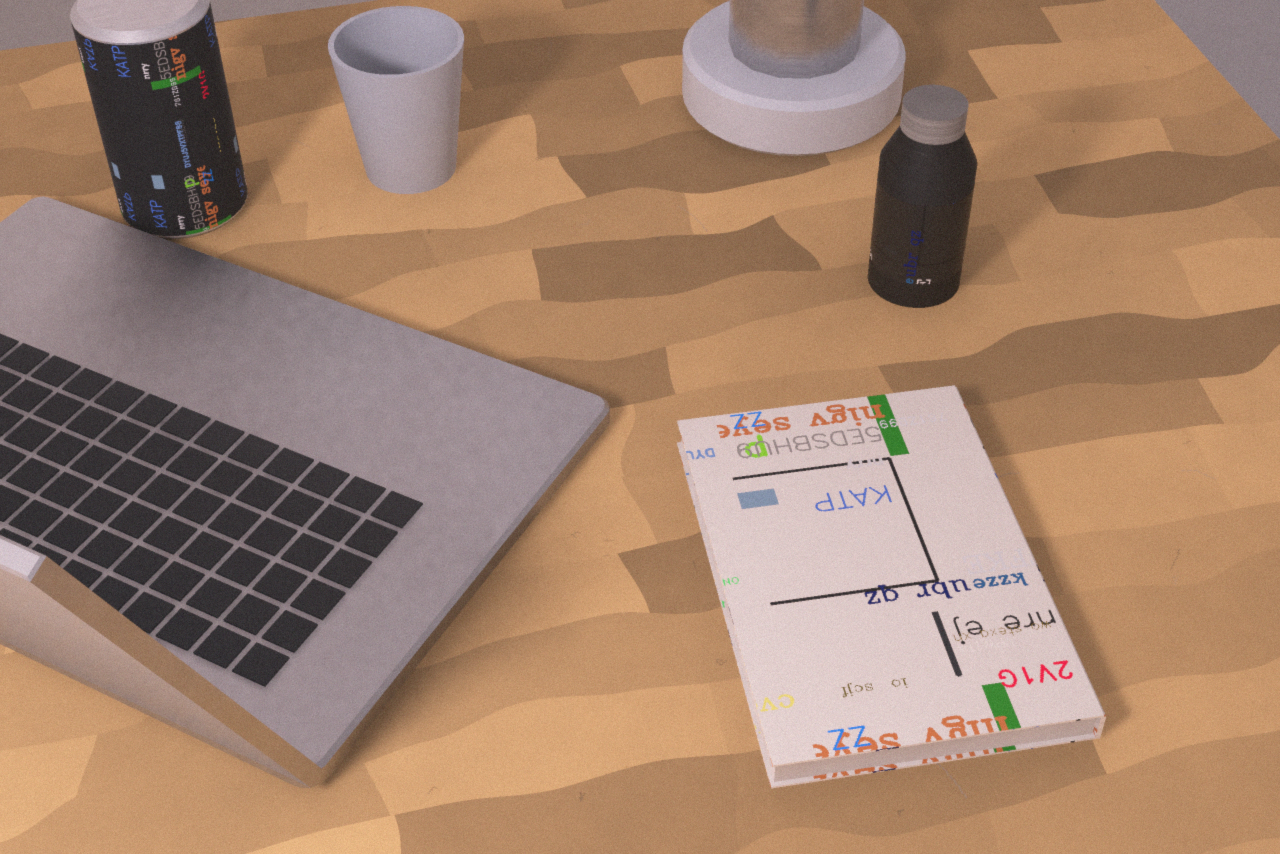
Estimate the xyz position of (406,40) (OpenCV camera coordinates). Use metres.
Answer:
(-0.124, -0.205, 0.934)

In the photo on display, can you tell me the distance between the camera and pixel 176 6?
2.765 feet

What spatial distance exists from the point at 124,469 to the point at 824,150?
0.409 metres

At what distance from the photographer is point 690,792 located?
0.662 m

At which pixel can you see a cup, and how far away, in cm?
(406, 105), 89.1 cm

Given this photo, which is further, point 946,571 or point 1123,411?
point 1123,411

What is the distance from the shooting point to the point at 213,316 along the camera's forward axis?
84.7cm

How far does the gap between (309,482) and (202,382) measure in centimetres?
8.8

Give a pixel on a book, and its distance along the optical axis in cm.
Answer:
(879, 588), 71.5 cm

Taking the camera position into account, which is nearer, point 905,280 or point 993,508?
point 993,508

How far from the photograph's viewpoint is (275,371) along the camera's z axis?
81.8cm

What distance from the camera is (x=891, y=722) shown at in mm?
666

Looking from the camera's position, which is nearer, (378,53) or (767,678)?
(767,678)

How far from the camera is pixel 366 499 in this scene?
0.756 metres

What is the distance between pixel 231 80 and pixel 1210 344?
1.843 ft

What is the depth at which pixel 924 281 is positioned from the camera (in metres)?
0.854

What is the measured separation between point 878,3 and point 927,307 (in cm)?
28.9

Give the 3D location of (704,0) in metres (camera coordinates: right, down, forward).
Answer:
(0.039, -0.261, 1.080)

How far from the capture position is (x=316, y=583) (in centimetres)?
72.1
